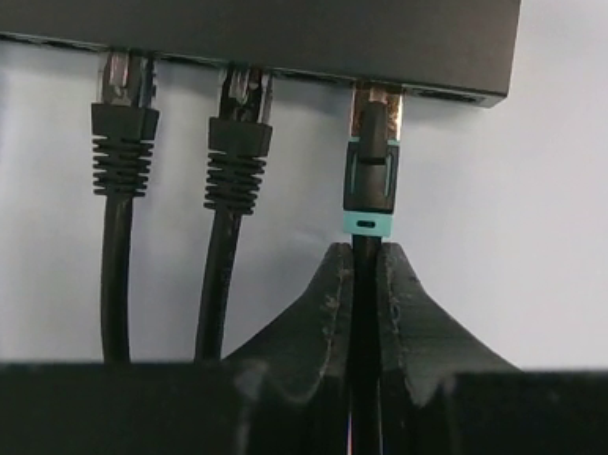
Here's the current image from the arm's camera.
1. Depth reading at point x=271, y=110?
0.163 metres
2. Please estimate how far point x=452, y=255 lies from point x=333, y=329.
0.077 metres
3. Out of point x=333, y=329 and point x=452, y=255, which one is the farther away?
Point x=452, y=255
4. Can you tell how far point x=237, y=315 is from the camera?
0.172 metres
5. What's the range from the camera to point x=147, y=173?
0.154 metres
